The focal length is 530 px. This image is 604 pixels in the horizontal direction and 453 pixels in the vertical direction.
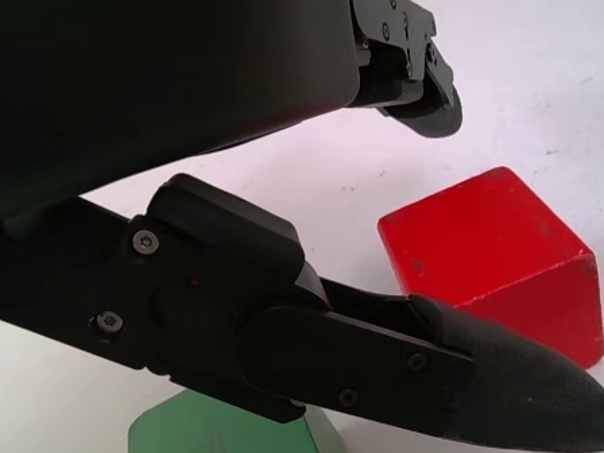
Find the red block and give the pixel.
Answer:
[490, 254]

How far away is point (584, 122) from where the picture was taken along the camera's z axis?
0.231 metres

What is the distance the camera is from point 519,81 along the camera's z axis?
0.864ft

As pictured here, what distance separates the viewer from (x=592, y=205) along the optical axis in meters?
0.204

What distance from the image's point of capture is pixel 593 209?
0.203 m
